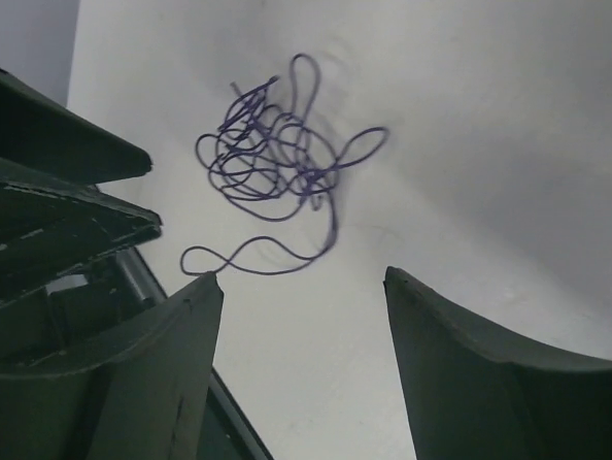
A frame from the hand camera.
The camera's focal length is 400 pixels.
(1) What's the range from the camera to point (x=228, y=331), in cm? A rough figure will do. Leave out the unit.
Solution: 33
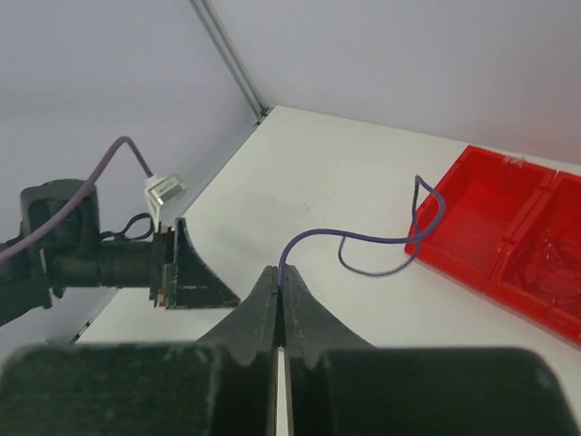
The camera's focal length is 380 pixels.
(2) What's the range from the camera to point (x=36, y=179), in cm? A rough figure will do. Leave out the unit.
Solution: 67
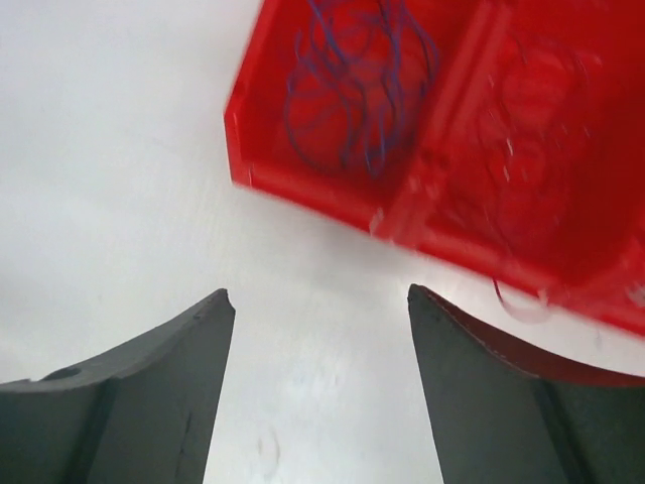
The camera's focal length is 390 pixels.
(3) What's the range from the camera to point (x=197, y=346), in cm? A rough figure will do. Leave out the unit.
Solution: 11
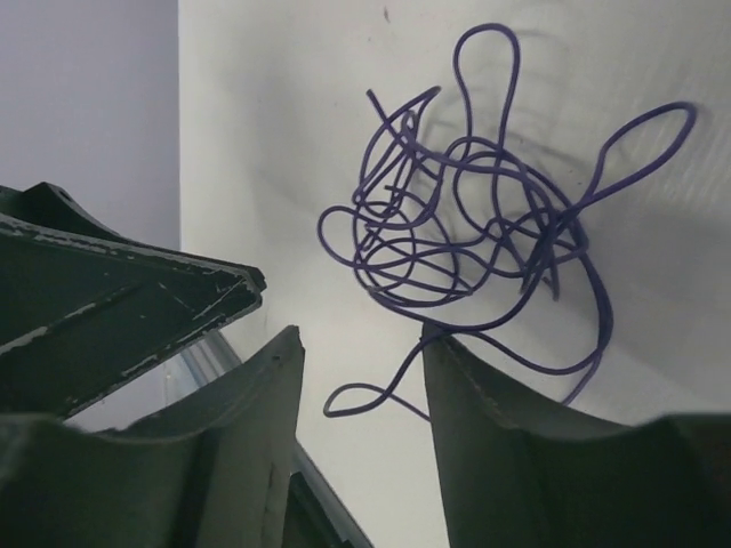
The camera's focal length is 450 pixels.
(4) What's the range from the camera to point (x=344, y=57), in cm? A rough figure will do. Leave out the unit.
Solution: 21
